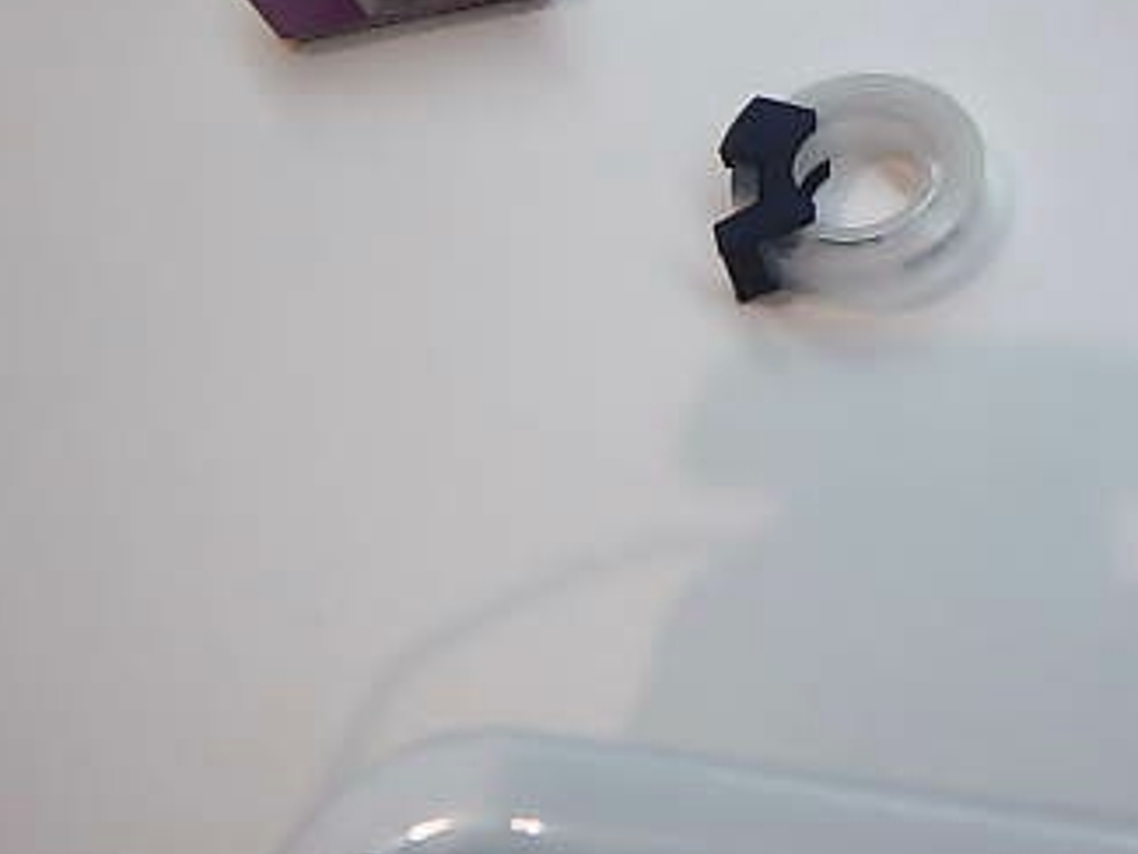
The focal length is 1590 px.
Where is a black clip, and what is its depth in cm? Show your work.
Pixel: (768, 127)
Opposite edges: (764, 290), (780, 102)
Size in pixels = sqrt((780 - 764)^2 + (290 - 102)^2) = 189 px
Actual size: about 3.9 cm
Distance from the camera = focal length * actual size / size in pixels = 1590 * 3.9 / 189 = 32.8 cm
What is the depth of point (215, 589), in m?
0.326
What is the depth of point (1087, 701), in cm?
25.3
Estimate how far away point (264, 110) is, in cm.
40.5
